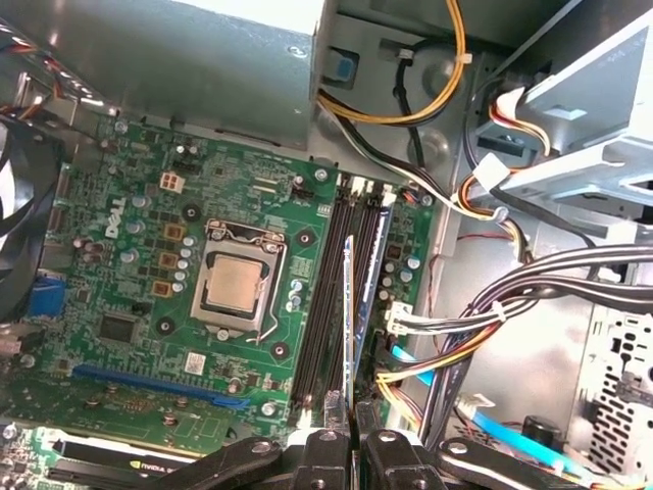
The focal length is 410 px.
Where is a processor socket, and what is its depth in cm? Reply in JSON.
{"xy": [243, 257], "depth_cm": 26.0}
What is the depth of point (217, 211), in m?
0.263
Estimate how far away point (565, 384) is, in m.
0.299
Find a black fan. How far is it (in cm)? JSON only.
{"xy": [31, 157], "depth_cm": 19.2}
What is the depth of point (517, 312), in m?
0.216
